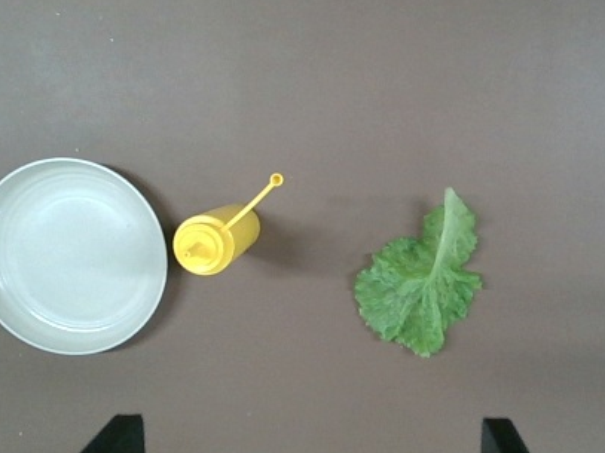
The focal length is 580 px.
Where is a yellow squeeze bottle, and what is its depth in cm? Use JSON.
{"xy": [211, 238], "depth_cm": 43.3}
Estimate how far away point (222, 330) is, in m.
0.598
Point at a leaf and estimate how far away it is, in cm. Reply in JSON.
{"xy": [416, 290], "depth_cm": 57.1}
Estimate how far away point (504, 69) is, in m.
0.565
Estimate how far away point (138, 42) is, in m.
0.566
